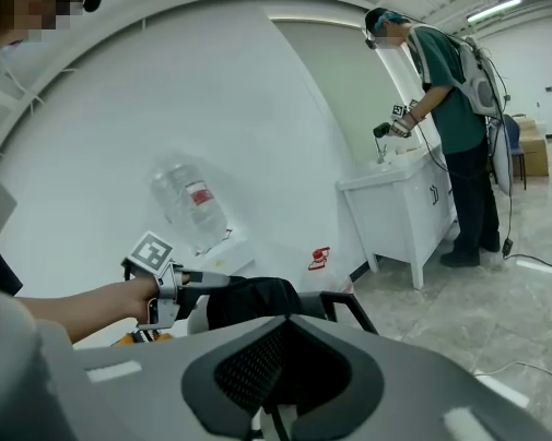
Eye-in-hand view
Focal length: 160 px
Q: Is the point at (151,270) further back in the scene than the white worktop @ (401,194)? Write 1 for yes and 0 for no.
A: 0
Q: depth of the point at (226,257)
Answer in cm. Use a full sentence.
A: Relative to the camera, the point at (226,257) sits at a depth of 70.5 cm.
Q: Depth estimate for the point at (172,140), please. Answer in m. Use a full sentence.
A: The point at (172,140) appears at a camera distance of 0.864 m.
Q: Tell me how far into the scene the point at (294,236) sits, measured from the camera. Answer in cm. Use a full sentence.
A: The point at (294,236) has a depth from the camera of 109.1 cm.
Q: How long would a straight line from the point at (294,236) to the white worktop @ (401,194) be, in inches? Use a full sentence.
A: The point at (294,236) and the white worktop @ (401,194) sit about 27.2 in from each other.
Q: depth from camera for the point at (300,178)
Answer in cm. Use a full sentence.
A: Along the camera's viewing axis, the point at (300,178) is 108.6 cm out.
